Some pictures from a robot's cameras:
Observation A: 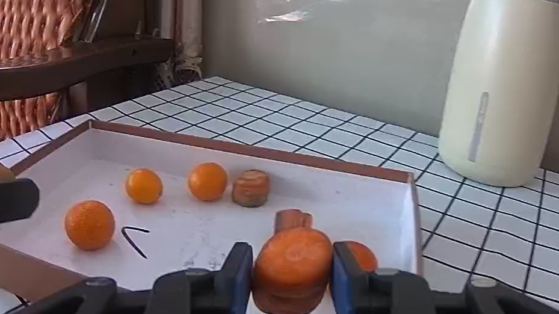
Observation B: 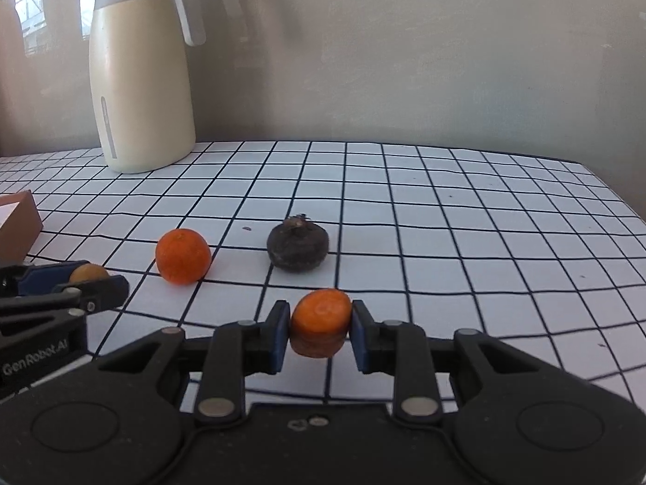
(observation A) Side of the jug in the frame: right.
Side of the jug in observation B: left.
